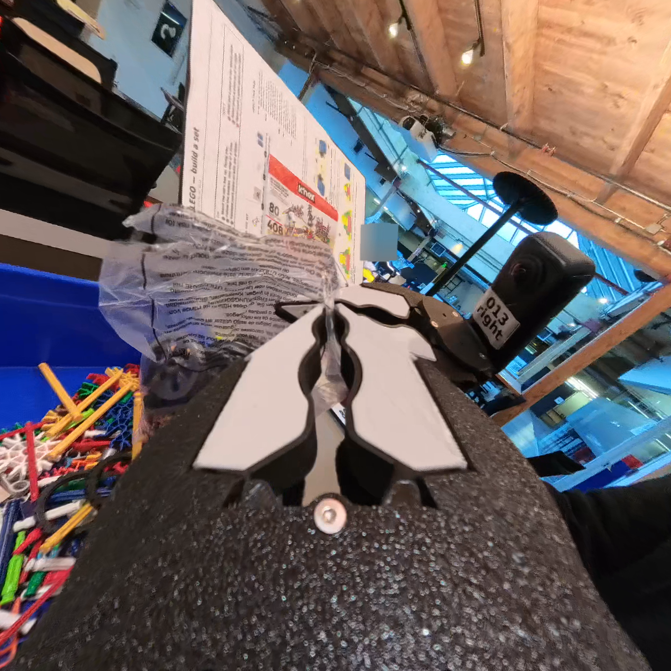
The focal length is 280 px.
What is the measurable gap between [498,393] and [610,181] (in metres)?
2.78

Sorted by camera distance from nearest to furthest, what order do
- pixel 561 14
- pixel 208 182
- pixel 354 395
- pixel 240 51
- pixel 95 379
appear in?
1. pixel 354 395
2. pixel 95 379
3. pixel 208 182
4. pixel 240 51
5. pixel 561 14

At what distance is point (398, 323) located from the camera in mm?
199

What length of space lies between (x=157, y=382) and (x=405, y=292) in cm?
18.0

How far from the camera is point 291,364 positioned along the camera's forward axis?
9.3 cm

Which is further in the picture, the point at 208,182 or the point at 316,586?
the point at 208,182

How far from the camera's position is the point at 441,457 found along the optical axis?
6.5cm

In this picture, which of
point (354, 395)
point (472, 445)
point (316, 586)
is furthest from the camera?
point (354, 395)

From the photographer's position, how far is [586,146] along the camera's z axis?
10.656ft

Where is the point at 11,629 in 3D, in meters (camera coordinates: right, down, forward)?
(-0.176, 0.160, 0.153)

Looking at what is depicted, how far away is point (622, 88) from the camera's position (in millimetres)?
2452

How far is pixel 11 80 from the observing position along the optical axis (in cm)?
73.8

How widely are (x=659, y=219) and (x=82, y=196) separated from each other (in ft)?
16.76

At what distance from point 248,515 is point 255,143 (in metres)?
0.47

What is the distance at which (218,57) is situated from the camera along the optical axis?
13.85 inches

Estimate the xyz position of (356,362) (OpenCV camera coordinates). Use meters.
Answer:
(0.007, 0.009, 0.095)

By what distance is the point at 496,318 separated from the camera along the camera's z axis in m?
0.21

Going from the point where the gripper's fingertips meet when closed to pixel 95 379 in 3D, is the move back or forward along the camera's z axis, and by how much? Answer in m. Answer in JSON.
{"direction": "forward", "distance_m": 0.126}

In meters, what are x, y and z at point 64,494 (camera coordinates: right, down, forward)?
(-0.191, 0.112, 0.199)

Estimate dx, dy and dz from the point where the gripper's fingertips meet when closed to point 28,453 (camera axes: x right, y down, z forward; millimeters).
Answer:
(-222, 101, 52)

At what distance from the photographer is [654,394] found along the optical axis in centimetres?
478.2

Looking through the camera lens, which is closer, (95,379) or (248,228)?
(95,379)

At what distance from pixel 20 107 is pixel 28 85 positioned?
0.270ft

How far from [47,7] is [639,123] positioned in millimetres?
4599

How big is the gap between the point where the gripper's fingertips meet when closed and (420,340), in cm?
6.9

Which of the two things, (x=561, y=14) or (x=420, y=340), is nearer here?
(x=420, y=340)

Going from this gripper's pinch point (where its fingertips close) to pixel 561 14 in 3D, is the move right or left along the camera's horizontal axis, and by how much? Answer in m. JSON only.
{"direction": "right", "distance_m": 1.867}
